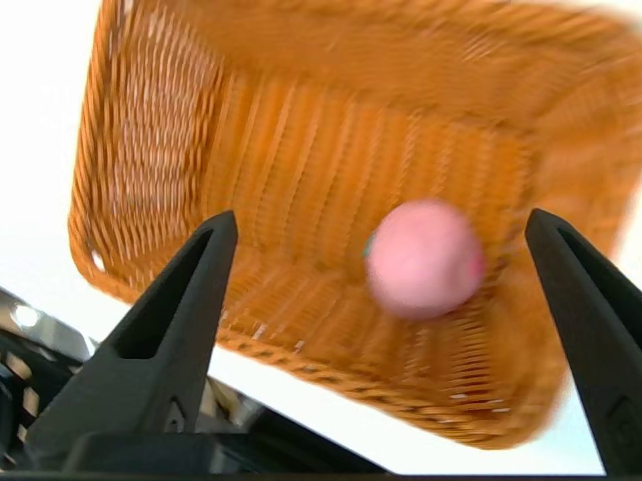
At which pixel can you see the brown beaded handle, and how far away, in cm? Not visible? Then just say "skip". skip
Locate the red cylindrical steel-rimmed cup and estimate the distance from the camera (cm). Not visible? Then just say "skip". skip
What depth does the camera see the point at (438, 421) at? 20cm
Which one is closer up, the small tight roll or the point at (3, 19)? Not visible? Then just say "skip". skip
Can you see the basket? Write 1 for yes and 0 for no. 1
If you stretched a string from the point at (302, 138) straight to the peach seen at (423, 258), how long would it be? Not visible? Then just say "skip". 15cm
